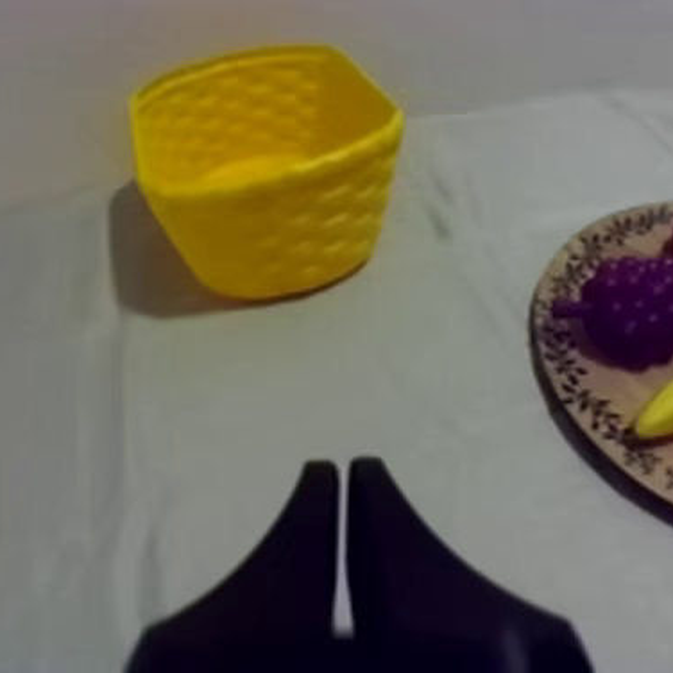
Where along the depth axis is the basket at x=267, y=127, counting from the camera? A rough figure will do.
25 in
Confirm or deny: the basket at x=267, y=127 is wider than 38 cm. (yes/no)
No
